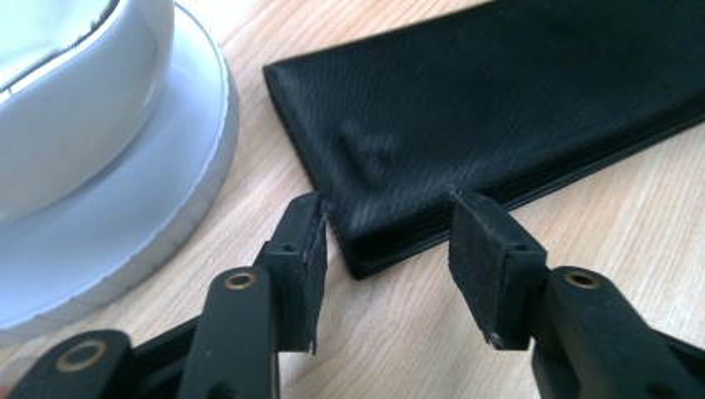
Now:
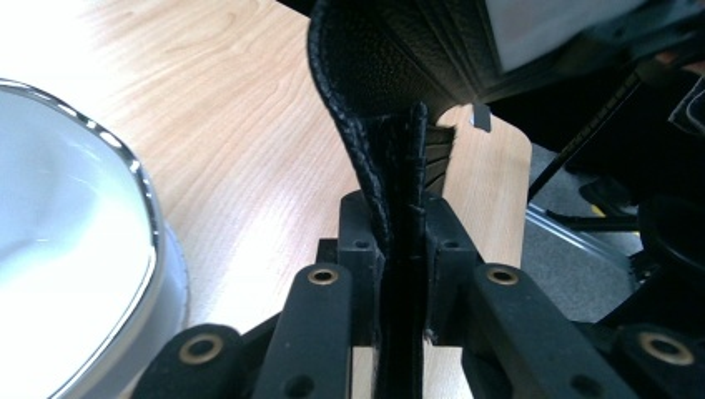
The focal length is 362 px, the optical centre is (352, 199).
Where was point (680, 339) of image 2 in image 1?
on the gripper
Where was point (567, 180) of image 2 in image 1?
out of view
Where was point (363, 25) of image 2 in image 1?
moved
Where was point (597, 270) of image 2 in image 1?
out of view
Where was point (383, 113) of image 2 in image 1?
moved
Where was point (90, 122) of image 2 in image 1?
out of view
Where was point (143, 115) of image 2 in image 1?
out of view
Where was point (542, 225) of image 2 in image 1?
out of view
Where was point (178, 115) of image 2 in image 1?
out of view
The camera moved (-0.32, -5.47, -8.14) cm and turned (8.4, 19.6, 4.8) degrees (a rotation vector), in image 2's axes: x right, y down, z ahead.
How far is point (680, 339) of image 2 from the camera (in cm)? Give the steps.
Match in image 1: it moves with the camera, so can't triangulate
Depth by eye ≈ 5.8 cm
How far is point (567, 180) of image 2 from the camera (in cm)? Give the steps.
Match in image 1: out of view, so can't triangulate
Depth by eye ≈ 146.3 cm
